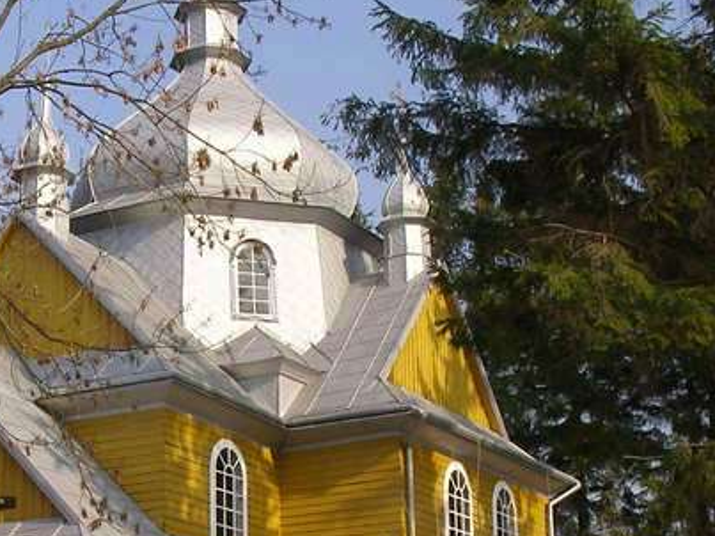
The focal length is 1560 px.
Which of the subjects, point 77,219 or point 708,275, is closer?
point 708,275

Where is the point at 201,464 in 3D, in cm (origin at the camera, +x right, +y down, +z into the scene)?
(-203, 256, 2022)

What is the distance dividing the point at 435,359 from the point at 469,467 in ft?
6.16

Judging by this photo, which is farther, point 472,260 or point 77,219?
point 77,219

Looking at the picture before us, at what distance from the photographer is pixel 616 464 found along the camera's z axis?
56.9 ft

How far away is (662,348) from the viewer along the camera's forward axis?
12.8m

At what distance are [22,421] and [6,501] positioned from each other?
4.09m

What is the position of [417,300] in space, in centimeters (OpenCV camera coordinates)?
(91, 50, 2380)

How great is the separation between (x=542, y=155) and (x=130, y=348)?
13.9 feet

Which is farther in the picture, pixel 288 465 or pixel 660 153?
pixel 288 465

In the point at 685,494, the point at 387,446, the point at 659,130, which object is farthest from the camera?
the point at 387,446

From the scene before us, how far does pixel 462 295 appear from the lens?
548 inches

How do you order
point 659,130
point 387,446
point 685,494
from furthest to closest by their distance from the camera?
point 387,446, point 685,494, point 659,130

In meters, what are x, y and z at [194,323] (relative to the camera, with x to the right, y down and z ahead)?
(-2.44, 0.83, 23.28)

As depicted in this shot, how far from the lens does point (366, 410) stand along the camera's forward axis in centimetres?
2113

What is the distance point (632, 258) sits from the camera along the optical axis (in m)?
13.0

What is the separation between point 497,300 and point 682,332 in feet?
5.45

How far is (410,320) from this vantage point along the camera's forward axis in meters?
23.2

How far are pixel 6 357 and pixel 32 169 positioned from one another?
3000 mm

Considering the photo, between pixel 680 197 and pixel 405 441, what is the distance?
952 cm

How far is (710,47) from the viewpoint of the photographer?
13.4m

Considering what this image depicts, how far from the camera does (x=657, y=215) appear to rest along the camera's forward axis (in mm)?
12904

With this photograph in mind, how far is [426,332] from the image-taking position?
24077mm
